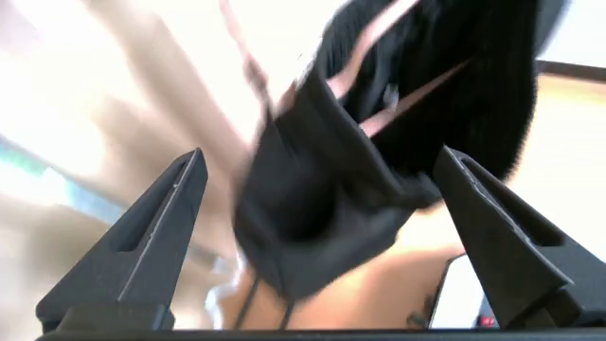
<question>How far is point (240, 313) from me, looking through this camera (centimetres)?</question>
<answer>122.9 centimeters</answer>
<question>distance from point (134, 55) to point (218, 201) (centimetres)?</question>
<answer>52.7 centimeters</answer>
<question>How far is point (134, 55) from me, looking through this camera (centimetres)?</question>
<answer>63.9 centimeters</answer>
